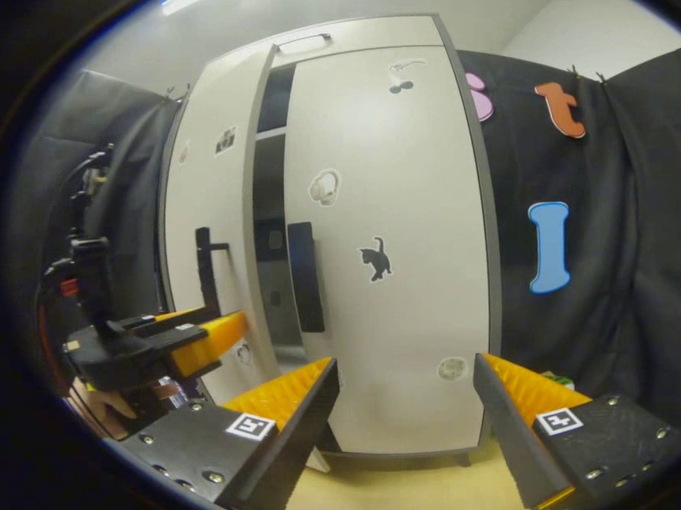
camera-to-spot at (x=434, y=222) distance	0.290 m
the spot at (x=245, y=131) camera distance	0.225 m
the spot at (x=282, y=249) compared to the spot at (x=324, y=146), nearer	the spot at (x=324, y=146)
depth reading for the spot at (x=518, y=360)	0.606 m
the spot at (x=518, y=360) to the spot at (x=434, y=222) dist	0.674 m
